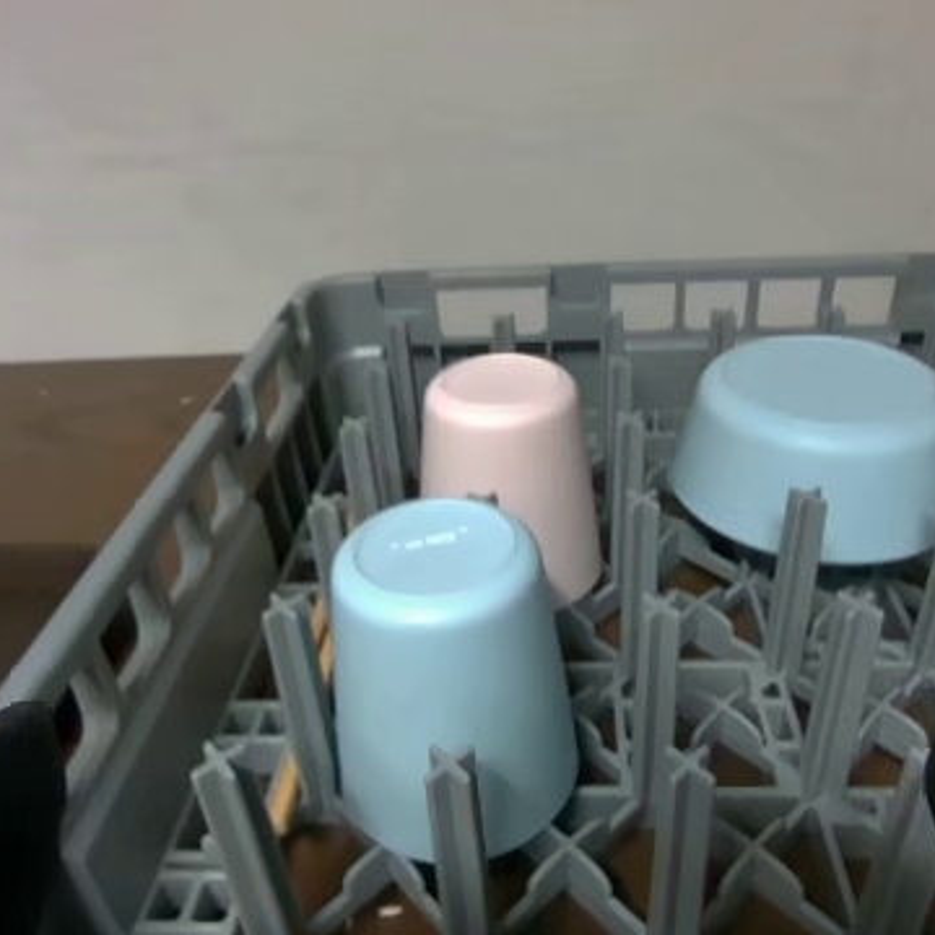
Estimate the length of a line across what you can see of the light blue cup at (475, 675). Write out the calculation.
Actual span ≈ 6.3 cm
Edges: (333, 687), (561, 668)
Apparent span = √((561 - 333)² + (687 - 668)²) = 229 px
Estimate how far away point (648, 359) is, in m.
0.465
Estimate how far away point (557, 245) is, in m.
0.582
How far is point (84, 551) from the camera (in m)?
0.419
